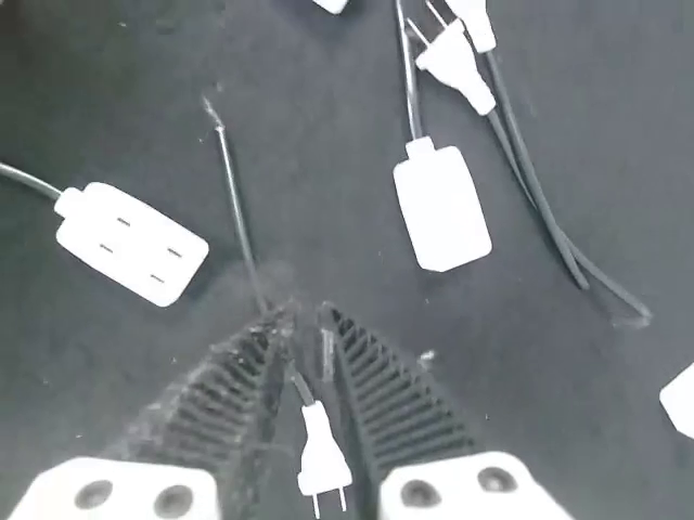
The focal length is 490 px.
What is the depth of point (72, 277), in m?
0.201
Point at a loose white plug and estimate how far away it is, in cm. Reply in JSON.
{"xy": [453, 60], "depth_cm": 21.6}
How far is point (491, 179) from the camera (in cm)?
23.9
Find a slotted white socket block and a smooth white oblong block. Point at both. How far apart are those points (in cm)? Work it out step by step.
Slotted white socket block: at (129, 242), depth ≈ 18.9 cm
Smooth white oblong block: at (440, 206), depth ≈ 21.9 cm
Difference in the image plane ≈ 12.6 cm
Depth difference = 21.9 - 18.9 = 3.0 cm
Total distance = √(difference in the image plane² + depth difference²) = √(12.6² + 3.0²) = 13.0 cm
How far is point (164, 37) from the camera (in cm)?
20.0
